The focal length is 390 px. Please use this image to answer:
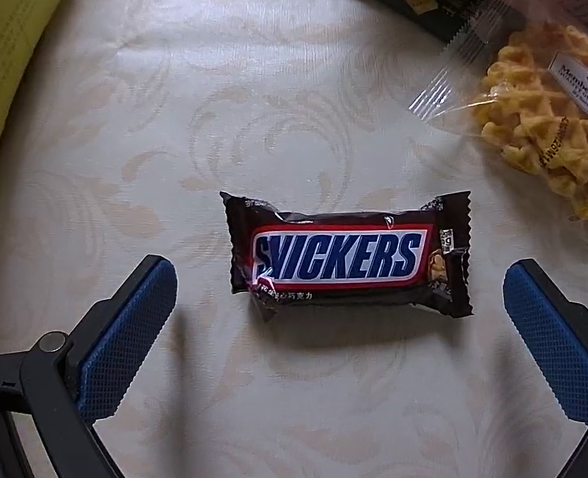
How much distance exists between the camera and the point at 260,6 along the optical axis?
0.517 ft

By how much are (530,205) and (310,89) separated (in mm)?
102

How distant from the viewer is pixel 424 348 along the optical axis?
12.7 cm

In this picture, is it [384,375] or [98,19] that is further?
[98,19]

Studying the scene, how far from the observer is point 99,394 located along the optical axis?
0.08 meters

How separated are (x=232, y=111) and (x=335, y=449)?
13.1 cm

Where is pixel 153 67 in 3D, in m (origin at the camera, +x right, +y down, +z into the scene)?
(-0.064, -0.071, 0.151)

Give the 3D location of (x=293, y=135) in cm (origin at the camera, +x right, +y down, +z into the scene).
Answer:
(0.0, -3.9, 14.4)

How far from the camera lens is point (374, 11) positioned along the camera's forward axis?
156 mm

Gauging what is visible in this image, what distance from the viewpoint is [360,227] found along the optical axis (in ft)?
0.39

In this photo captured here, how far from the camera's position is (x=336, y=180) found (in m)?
0.14

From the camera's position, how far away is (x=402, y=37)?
15.2 centimetres

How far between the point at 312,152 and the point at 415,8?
84 mm

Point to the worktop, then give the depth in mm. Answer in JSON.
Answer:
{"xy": [227, 66], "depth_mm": 151}

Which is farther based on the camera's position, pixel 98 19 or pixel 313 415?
pixel 98 19

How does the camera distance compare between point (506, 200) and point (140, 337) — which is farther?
point (506, 200)

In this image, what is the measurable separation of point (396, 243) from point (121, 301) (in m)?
0.08

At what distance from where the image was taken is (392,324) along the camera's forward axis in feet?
0.42
